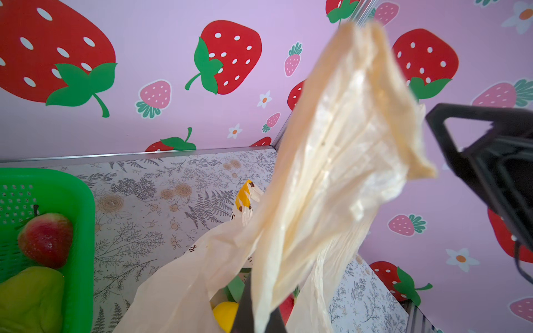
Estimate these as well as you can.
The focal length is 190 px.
In a 180-degree rotated copy of this photo, is the gripper to the left of the apple located at (45,236)?

yes

If you ran np.fliplr on the photo, which side would the apple located at (45,236) appear on, left or right?

right

